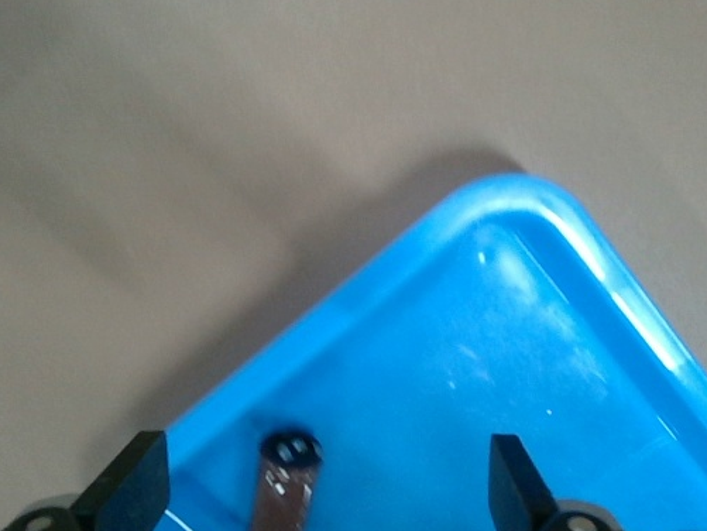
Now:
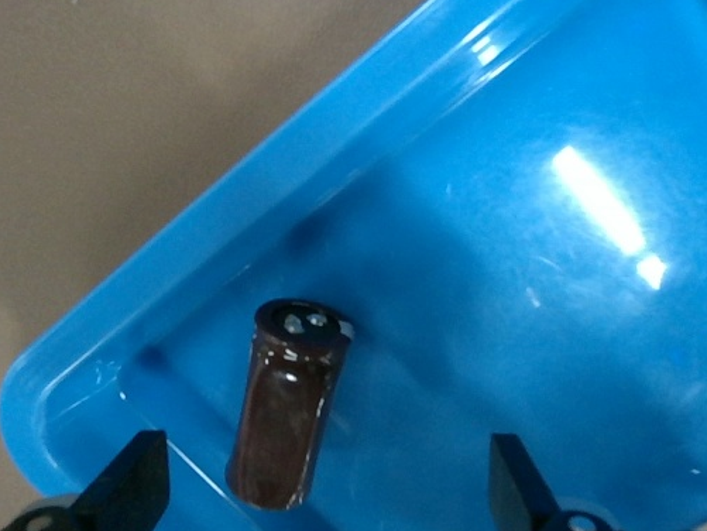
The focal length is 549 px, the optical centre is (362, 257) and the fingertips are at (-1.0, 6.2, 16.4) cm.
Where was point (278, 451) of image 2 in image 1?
out of view
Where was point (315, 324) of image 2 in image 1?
[298, 450]
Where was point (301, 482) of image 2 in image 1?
out of view
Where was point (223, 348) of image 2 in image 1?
[233, 468]
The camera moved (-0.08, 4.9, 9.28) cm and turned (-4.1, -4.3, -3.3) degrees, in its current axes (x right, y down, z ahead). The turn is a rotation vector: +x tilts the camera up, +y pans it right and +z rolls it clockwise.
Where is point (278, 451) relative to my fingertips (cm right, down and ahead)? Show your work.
Match in image 1: out of view, so can't triangulate
Estimated depth ~ 16.2 cm
Right of the camera = (x - centre x) * depth / focal length = (278 - 362) * 16.2 / 549 = -2.5 cm
Down from the camera = (y - centre y) * depth / focal length = (451 - 257) * 16.2 / 549 = 5.7 cm
From the fingertips = (right, down, depth) - fingertips = (-2.5, 5.7, 16.2) - (-1.0, 6.2, 16.4) = (-1.5, -0.5, -0.2) cm
Between the fingers? yes
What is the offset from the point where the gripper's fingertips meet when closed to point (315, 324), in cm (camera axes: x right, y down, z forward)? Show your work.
Match in image 1: (298, 450)
Lens distortion: small
With the camera's turn undone = (298, 450) rotated by (4.1, 4.3, 3.3) degrees = (331, 403)
Shift in y = 403 - 324 = 79 px
Pixels from centre = 403 - 257 = 146 px
Depth = (focal length * move down - pixels from centre * move ahead) / shift = (549 * 4.9 - 146 * 9.28) / 79 = (2690.1 - 1354.88) / 79 = 1335.22 / 79 = 16.9 cm
Right of the camera = (x - centre x) * depth / focal length = (315 - 362) * 16.9 / 549 = -1.4 cm
Down from the camera = (y - centre y) * depth / focal length = (324 - 257) * 16.9 / 549 = 2.1 cm
From the fingertips = (right, down, depth) - fingertips = (-1.4, 2.1, 16.9) - (-1.0, 6.2, 16.4) = (-0.4, -4.1, 0.5) cm
Between the fingers? no
